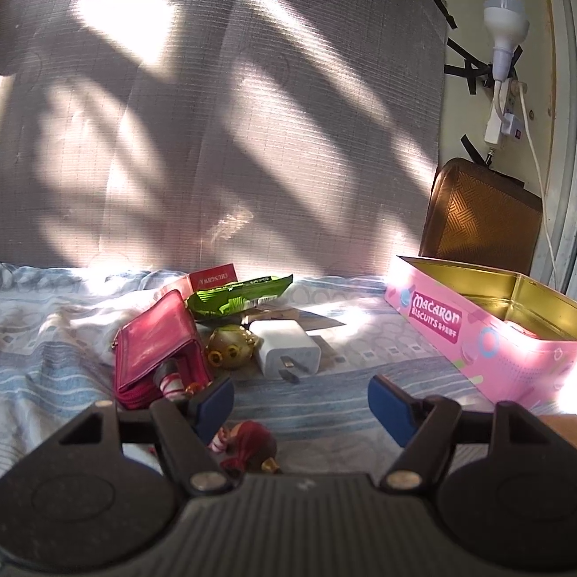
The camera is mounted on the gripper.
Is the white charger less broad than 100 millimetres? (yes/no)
Yes

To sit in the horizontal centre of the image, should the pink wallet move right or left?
right

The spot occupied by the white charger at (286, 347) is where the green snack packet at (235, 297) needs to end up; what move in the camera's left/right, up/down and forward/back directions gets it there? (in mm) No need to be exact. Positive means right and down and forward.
44, 40, -12

